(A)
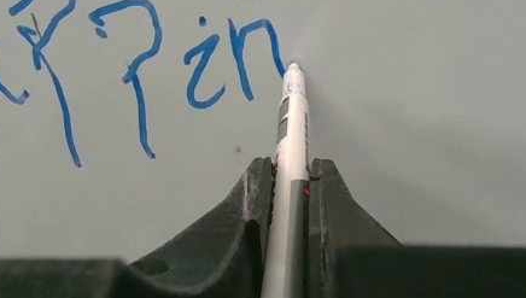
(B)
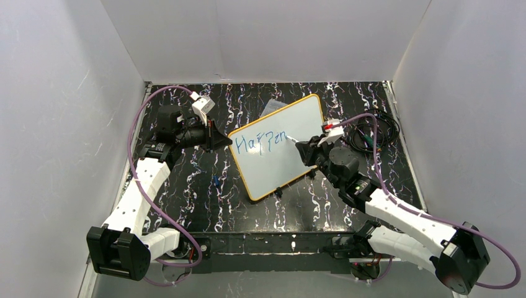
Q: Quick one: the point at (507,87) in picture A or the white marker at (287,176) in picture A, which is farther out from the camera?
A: point at (507,87) in picture A
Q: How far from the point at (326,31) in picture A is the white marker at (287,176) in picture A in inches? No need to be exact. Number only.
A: 3
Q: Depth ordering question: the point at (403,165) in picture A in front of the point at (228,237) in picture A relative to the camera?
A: No
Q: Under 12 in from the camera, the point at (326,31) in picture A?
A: Yes
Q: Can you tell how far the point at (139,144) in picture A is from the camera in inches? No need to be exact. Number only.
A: 9
